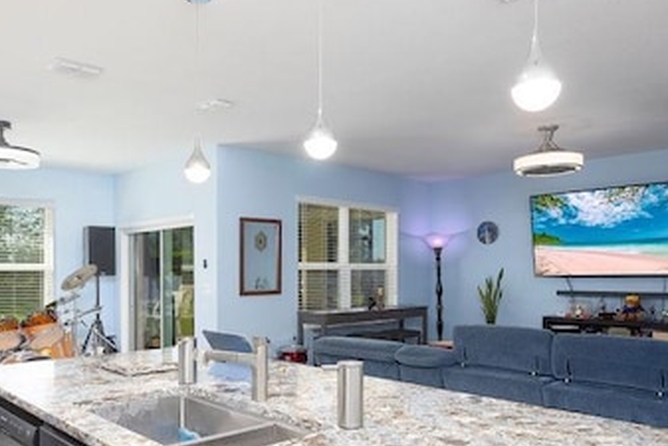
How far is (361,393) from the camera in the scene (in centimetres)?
156

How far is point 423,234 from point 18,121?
503 cm

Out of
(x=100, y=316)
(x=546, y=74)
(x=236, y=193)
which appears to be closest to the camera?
(x=546, y=74)

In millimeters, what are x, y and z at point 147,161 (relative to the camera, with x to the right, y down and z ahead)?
(-2012, -633, 6405)

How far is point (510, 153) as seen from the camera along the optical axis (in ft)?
20.8

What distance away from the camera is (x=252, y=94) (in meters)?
4.12

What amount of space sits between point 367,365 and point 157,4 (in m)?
2.58

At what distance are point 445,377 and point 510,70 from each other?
1.92 meters

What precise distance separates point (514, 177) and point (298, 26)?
16.3 feet

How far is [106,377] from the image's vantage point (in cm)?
223

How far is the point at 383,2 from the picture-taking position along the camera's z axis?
9.33 feet

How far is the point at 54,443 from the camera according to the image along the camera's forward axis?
1657mm

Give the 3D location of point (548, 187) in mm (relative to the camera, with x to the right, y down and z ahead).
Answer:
(2505, -378, 7222)

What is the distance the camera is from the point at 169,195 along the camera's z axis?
245 inches

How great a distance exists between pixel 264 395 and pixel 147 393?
1.45 feet

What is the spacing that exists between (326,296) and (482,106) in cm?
318

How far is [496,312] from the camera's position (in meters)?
7.37

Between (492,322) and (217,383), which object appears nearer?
(217,383)

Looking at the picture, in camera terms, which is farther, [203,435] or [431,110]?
[431,110]

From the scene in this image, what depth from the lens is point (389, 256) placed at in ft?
25.3

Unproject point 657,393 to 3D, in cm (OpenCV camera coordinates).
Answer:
(163, 87, 299)

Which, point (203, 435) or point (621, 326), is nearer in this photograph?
point (203, 435)

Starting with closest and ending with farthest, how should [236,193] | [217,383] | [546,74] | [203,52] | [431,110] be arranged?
[546,74] → [217,383] → [203,52] → [431,110] → [236,193]
